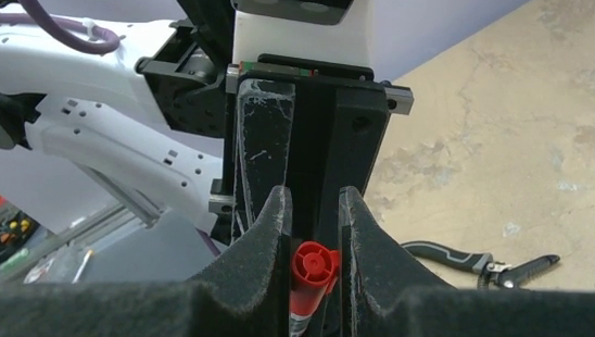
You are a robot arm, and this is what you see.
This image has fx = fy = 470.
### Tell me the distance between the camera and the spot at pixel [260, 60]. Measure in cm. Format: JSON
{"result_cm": 19}

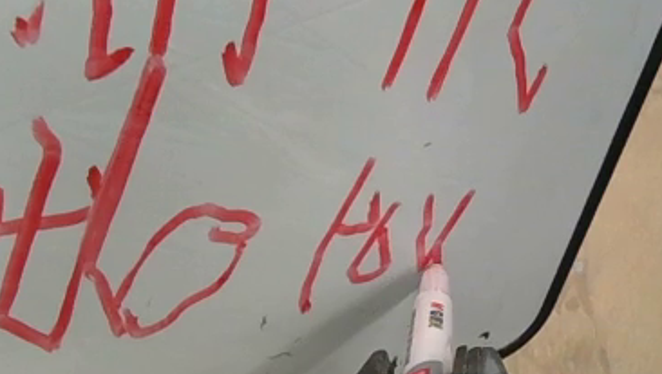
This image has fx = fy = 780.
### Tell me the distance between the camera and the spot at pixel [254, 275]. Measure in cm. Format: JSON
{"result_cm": 19}

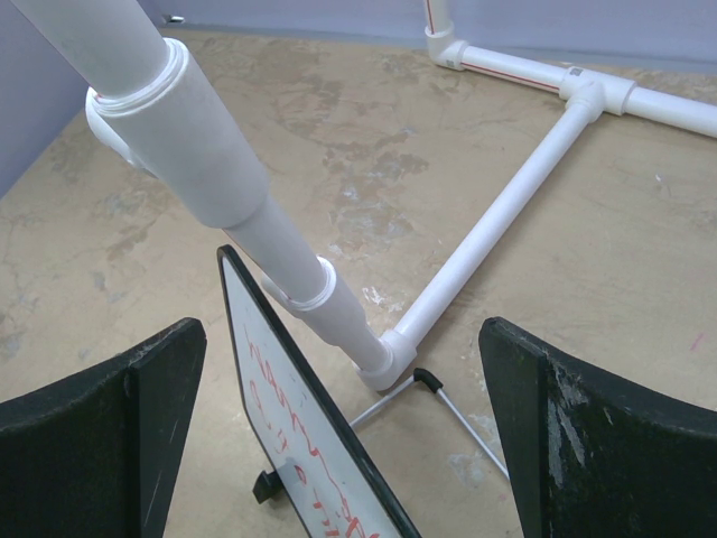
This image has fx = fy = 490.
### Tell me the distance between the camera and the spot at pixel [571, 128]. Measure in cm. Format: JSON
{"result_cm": 48}

